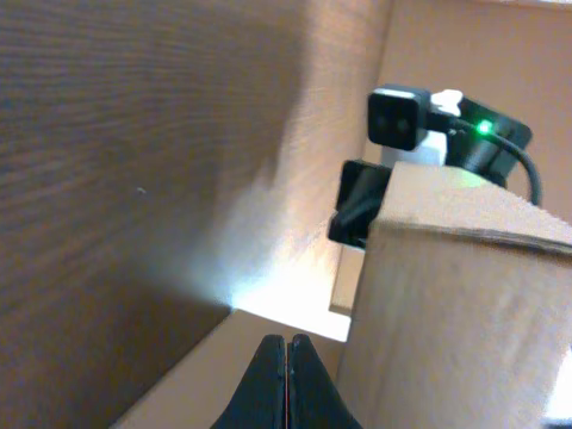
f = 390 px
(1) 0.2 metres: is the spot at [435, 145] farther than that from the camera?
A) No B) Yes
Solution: B
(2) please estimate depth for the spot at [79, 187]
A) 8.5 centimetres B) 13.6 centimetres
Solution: B
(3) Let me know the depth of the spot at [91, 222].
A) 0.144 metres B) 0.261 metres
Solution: A
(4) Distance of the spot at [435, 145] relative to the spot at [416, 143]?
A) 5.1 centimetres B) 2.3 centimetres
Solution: A
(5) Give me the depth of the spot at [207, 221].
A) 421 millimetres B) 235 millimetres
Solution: B
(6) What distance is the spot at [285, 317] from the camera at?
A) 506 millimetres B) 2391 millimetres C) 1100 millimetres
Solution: A
